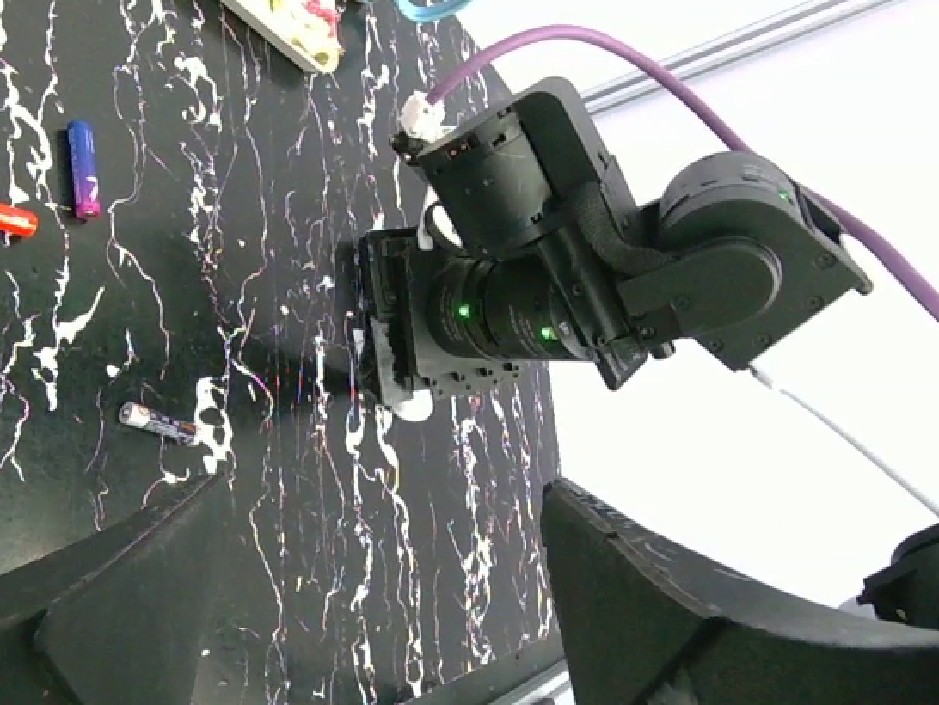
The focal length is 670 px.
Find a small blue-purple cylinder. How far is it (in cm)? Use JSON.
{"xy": [81, 136], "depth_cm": 30.2}
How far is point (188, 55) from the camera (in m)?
0.382
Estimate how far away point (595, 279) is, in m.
0.284
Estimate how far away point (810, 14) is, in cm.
79.1
